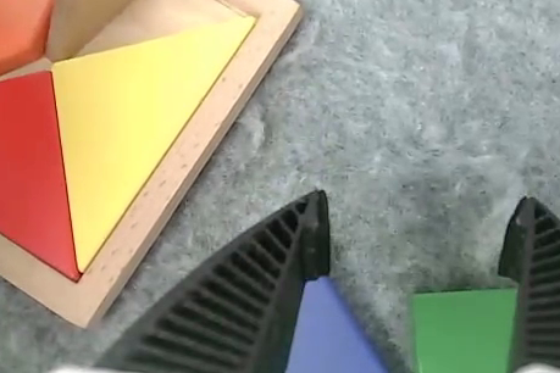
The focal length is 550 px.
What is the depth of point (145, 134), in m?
0.190
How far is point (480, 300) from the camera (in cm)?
17.5
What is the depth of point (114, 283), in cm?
18.0
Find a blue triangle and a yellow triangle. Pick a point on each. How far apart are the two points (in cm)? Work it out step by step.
Blue triangle: at (336, 368), depth ~ 17.3 cm
Yellow triangle: at (127, 100), depth ~ 19.3 cm
Difference across the image ~ 11.1 cm
Depth difference = 19.3 - 17.3 = 2.0 cm
Total distance = sqrt(difference across the image**2 + depth difference**2) = sqrt(11.1**2 + 2.0**2) = 11.3 cm
